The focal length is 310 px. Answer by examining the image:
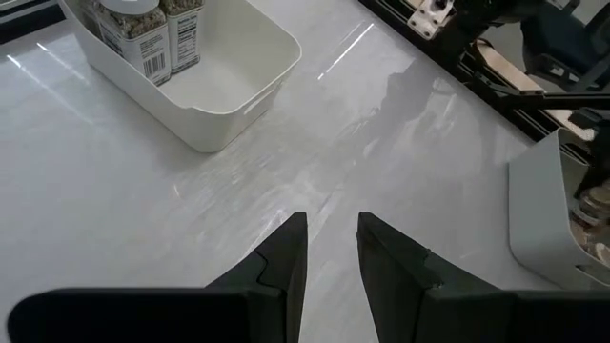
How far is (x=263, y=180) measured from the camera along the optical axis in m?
0.320

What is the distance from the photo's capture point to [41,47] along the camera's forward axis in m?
0.300

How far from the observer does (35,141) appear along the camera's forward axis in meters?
0.262

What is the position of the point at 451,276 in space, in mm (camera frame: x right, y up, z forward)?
(29, -21, 62)

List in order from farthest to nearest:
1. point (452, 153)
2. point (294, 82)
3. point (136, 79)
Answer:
point (452, 153)
point (294, 82)
point (136, 79)

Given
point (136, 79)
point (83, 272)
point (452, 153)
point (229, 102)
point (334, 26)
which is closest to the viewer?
point (83, 272)

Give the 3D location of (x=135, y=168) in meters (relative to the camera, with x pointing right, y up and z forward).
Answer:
(-0.157, 0.005, 0.281)

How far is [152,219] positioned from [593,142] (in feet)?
1.680

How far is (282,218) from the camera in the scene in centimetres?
30.8

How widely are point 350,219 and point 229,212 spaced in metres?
0.128

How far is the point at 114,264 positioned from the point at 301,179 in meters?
0.186

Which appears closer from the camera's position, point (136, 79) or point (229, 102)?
point (136, 79)

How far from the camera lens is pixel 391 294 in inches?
2.93

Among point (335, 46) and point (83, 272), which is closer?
point (83, 272)

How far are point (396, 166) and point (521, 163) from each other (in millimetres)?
207

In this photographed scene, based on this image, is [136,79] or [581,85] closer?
[136,79]

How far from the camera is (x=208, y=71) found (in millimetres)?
350

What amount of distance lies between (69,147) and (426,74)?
1.605 feet

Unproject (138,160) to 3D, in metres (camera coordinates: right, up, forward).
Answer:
(-0.156, 0.013, 0.285)

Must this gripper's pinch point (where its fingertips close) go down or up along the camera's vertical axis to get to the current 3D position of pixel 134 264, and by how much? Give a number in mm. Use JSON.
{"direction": "down", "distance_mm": 54}

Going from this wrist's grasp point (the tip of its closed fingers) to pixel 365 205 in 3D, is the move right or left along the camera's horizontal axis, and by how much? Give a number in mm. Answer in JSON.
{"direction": "right", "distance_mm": 56}

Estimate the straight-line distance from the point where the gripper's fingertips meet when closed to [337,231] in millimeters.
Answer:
219

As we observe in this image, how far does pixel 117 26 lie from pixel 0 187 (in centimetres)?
15.6

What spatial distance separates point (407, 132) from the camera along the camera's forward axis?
42.7 cm

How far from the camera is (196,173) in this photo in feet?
0.979

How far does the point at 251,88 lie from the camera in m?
0.361

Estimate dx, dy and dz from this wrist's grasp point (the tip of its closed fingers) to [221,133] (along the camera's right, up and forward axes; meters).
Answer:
(-0.087, 0.055, 0.167)
